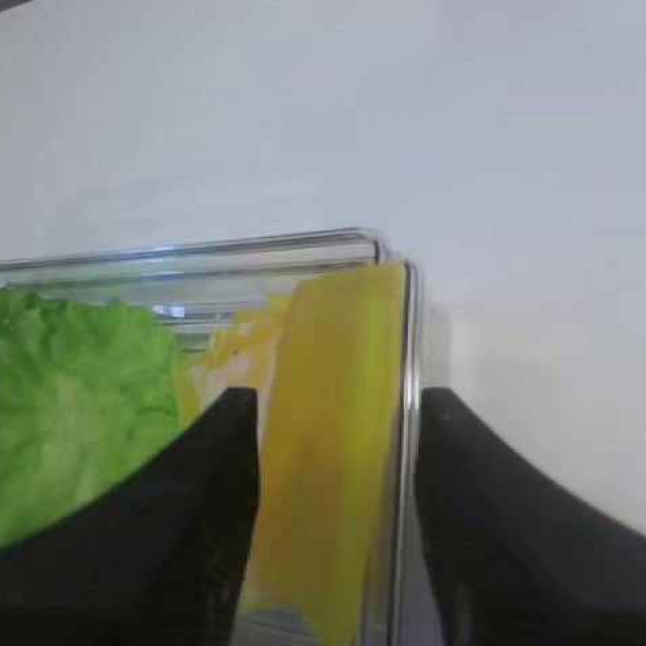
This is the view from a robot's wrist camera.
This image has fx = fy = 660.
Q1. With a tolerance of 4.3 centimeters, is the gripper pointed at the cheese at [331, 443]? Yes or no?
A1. yes

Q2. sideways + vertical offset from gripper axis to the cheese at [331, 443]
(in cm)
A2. You'd move 0.1 centimeters to the left and 2.9 centimeters down.

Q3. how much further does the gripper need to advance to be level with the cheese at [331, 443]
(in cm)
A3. It's 4.2 centimeters.

